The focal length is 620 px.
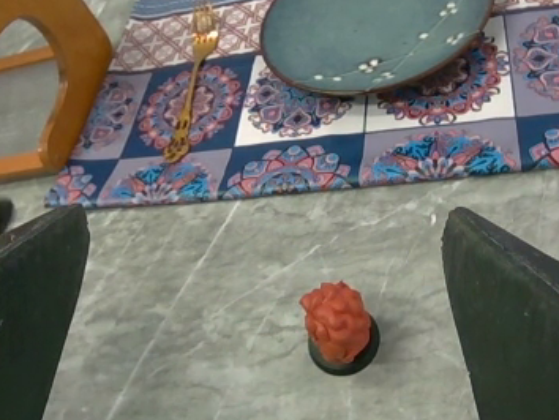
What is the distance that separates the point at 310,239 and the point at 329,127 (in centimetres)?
10.6

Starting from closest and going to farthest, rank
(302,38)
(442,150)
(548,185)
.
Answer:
(548,185) < (442,150) < (302,38)

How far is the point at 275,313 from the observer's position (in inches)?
17.32

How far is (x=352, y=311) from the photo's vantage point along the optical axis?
14.39 inches

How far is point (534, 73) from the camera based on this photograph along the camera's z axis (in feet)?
1.555

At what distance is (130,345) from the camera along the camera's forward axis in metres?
0.467

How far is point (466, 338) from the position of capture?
13.2 centimetres

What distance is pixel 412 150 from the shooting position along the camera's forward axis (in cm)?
47.1

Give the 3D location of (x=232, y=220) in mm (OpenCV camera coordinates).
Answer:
(-37, 7, 498)

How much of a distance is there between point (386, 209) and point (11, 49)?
1.834ft

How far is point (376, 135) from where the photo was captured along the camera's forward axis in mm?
493

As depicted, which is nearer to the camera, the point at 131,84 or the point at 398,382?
the point at 398,382

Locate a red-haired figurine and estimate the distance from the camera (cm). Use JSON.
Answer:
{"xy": [338, 324], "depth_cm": 36.1}

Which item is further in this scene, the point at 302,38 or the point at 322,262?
the point at 302,38

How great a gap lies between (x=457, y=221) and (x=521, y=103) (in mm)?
364

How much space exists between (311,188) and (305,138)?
0.055 meters

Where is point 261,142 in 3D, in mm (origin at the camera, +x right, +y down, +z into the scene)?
(-16, -58, 532)

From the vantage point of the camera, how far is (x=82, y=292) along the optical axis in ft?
1.670
